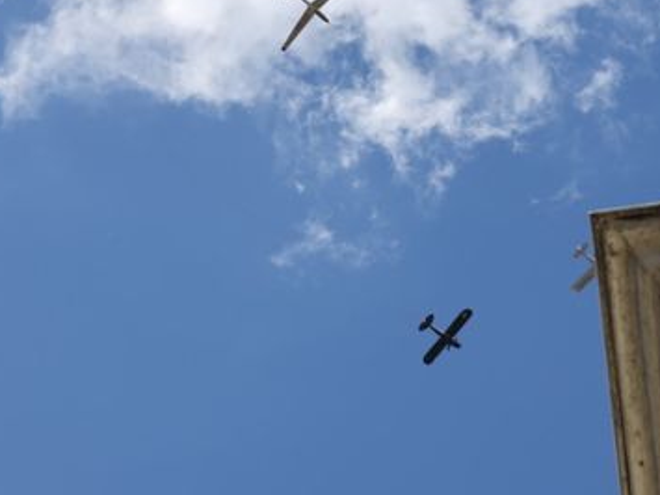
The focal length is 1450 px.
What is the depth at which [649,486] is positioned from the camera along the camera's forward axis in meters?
14.3

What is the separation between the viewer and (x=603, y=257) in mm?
13471

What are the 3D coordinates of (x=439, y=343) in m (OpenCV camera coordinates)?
(2.51, 2.17, 32.83)

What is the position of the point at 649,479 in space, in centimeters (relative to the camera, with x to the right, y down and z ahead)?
(317, 229, 1423)

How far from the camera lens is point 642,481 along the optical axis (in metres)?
14.2

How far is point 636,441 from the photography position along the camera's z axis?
14.1 meters

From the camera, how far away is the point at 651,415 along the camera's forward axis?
14003 mm

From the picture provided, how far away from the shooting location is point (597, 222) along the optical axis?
1334 cm

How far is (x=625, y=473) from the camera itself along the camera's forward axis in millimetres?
14253

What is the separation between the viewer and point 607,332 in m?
13.8

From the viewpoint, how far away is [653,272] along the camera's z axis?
13.4 meters
